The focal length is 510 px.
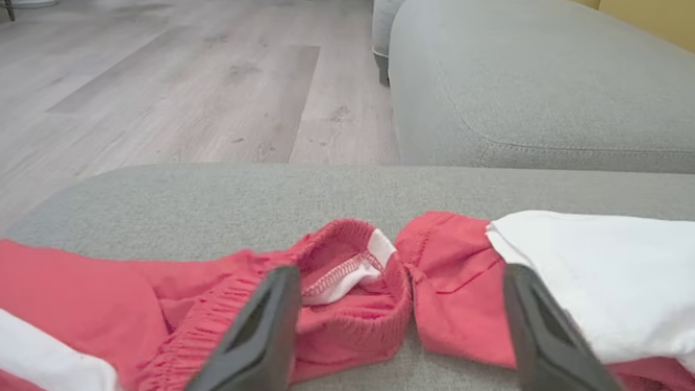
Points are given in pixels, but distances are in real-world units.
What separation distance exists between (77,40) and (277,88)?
108.2 centimetres

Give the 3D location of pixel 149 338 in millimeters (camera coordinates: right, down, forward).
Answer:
(-76, 55, 199)

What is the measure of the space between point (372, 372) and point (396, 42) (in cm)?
123.4

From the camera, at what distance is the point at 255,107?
5.347ft

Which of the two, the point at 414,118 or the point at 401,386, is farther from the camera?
the point at 414,118

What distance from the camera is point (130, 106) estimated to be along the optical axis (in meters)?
1.617

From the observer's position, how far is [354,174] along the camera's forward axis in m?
0.412

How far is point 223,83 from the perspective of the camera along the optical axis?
1825 mm

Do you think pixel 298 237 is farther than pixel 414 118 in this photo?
No

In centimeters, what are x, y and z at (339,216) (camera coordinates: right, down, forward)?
(-0.5, 1.4, 34.2)

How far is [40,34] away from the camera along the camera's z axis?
2.391 metres

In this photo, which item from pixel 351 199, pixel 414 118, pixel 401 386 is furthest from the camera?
pixel 414 118

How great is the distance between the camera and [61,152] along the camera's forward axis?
4.363 feet

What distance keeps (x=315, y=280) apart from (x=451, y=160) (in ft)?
1.363

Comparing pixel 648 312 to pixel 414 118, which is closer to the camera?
pixel 648 312

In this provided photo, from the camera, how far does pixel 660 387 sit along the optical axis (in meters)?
0.190

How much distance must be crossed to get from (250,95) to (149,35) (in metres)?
0.951

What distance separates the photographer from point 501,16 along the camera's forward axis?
1085 mm

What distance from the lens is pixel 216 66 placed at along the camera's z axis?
2.004 m

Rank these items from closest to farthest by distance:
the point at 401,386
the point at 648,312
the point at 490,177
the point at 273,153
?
the point at 648,312 → the point at 401,386 → the point at 490,177 → the point at 273,153

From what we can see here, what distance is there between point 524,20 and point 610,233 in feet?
3.074

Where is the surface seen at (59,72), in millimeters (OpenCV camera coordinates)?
(-1001, -427, 1916)

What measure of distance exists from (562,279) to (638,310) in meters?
0.035
